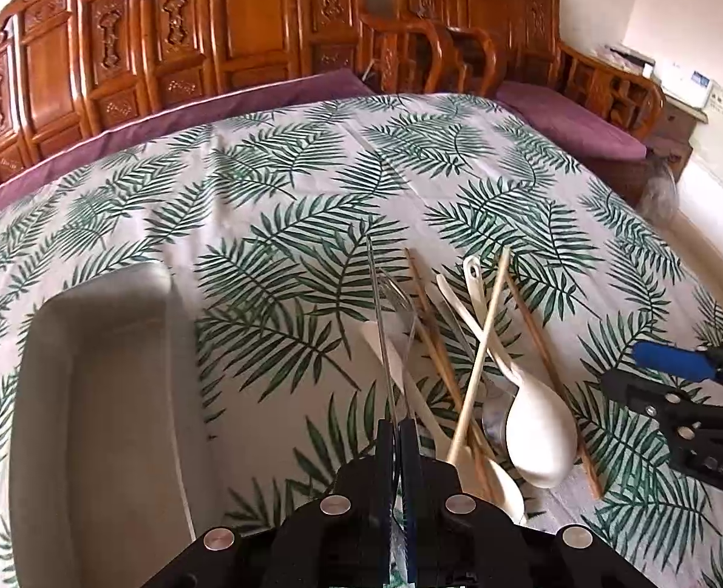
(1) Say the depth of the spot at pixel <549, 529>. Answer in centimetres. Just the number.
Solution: 15.5
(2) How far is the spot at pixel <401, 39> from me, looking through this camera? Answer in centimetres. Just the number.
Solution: 74.7
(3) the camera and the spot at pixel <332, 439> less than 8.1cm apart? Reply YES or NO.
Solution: NO
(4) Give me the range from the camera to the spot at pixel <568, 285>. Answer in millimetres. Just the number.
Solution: 285
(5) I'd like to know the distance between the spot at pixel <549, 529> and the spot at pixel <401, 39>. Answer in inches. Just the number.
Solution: 37.5
